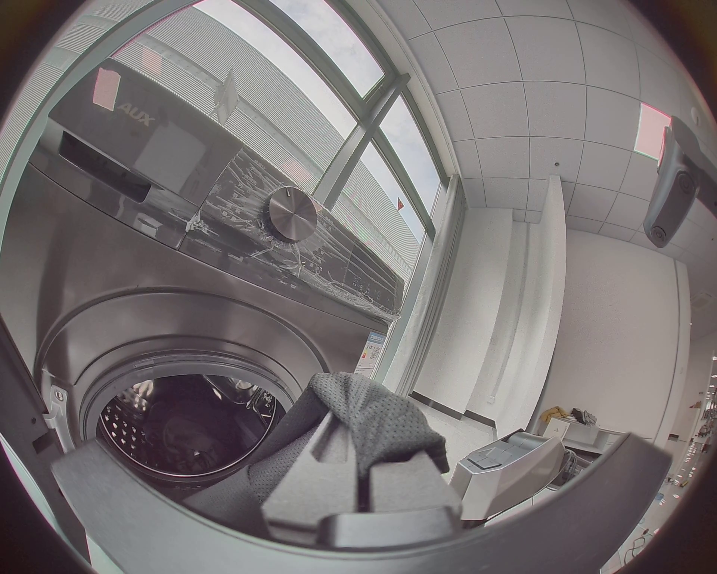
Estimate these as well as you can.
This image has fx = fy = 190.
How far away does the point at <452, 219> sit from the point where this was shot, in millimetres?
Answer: The point at <452, 219> sits about 2074 millimetres away.
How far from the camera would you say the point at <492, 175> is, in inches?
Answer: 73.1 inches.
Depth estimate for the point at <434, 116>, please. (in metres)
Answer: I'd say 1.498 metres.
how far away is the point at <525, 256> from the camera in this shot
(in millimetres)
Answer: Close to 2135 millimetres.
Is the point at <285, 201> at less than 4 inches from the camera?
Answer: no
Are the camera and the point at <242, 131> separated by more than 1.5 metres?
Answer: no
